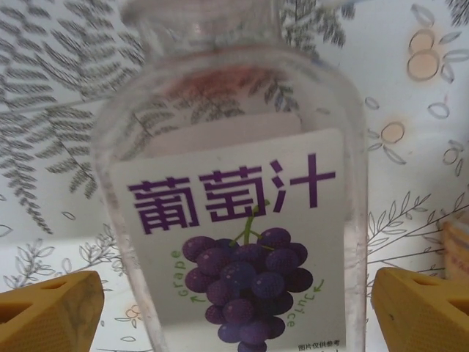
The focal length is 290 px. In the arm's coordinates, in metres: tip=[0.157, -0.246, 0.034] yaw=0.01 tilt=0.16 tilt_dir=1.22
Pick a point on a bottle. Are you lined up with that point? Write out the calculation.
Bottle: at (223, 103)
Where the gripper would land: (237, 283)
Error right in the image ≈ -0.002 m
Error up in the image ≈ 0.056 m
Image right, in the arm's axes = (cos(yaw), sin(yaw)) = (cos(0.01), sin(0.01)) = (1.000, 0.010)
Image up, in the arm's axes = (-sin(yaw), cos(yaw)) = (-0.010, 1.000)
Move = error right × image right + error up × image up = -0.002 × (1.000, 0.010) + 0.056 × (-0.010, 1.000) = (-0.003, 0.056) m
Goal = tip + move = (0.157, -0.246) + (-0.003, 0.056) = (0.154, -0.190) m
Length of the move = √((-0.003)² + 0.056²) = 0.056 m
Lined up (within 0.02 m)? 0.056 ≥ 0.02, so no
